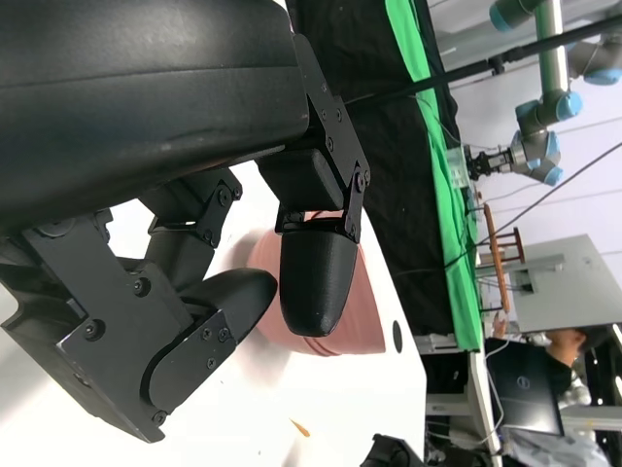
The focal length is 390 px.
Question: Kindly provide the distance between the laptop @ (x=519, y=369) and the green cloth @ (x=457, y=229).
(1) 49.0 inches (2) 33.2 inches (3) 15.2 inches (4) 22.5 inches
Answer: (2)

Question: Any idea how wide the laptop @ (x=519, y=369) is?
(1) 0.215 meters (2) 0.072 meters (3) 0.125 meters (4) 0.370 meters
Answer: (1)

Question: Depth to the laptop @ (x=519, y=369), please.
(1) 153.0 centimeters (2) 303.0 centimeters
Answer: (1)

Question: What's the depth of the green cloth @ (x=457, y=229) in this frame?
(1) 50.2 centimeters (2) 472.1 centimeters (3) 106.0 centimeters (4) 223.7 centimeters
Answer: (3)

